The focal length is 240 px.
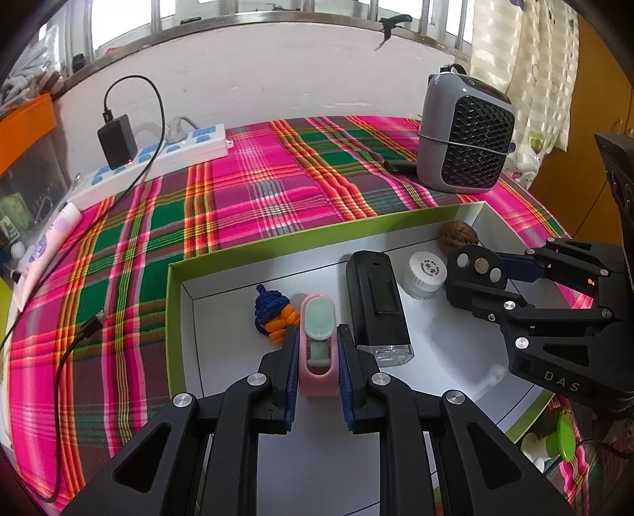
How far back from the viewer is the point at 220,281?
0.446 feet

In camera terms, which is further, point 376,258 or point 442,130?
point 442,130

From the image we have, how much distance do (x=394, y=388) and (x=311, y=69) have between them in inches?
19.93

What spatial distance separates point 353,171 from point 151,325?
23.6 cm

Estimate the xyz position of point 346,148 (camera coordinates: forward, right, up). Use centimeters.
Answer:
(29.1, 3.9, 15.9)

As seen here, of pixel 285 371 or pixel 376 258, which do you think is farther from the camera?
pixel 376 258

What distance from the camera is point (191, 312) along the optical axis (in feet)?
0.428

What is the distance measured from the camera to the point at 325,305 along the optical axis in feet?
0.389

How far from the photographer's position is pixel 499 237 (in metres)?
0.163

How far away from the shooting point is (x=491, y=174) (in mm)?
207

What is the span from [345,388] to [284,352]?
0.099 ft

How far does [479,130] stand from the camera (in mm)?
167

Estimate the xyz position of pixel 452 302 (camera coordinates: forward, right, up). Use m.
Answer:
(0.142, 0.089, -0.021)

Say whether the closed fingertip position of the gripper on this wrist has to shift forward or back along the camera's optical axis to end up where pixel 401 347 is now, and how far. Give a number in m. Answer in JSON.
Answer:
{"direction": "back", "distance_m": 0.022}

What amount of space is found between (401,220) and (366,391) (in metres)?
0.112

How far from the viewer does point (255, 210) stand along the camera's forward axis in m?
0.197

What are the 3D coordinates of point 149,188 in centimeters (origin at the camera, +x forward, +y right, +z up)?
(22.9, -19.9, 9.7)

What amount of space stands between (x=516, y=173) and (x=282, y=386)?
2.829ft

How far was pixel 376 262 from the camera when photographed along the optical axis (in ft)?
0.456

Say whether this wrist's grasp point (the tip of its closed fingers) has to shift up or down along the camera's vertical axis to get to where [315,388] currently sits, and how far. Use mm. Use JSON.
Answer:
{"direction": "down", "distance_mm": 18}

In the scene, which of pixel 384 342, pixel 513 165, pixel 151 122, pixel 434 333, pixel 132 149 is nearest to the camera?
pixel 384 342

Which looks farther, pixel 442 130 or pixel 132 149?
pixel 132 149

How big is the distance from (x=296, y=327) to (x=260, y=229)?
0.321 feet

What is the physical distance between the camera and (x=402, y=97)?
1.452ft

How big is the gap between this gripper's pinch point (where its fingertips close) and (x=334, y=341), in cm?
2.5

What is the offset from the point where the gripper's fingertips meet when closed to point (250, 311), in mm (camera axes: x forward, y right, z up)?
(7, -39, 10)

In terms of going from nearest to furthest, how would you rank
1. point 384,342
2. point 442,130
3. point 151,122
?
1. point 384,342
2. point 442,130
3. point 151,122
